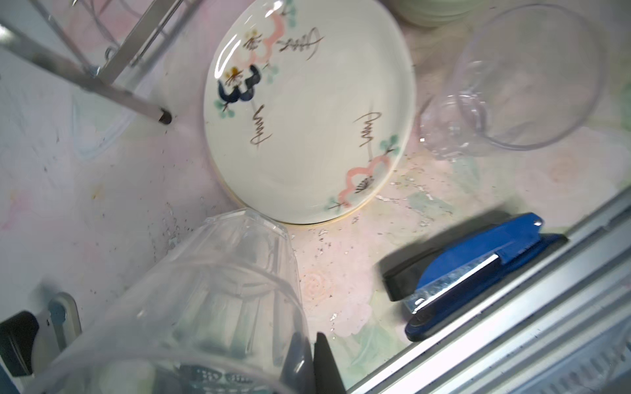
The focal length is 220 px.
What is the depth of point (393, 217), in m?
0.24
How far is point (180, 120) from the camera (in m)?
0.27
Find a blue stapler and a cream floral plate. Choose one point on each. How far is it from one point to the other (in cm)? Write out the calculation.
Blue stapler: pixel (470, 264), depth: about 20.9 cm
Cream floral plate: pixel (310, 96), depth: about 21.8 cm
Offset across the image: about 21.5 cm
Depth offset = 21.8 - 20.9 = 0.9 cm
Straight-line distance = sqrt(offset across the image^2 + depth offset^2) = sqrt(21.5^2 + 0.9^2) = 21.5 cm
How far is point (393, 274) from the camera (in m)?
0.22
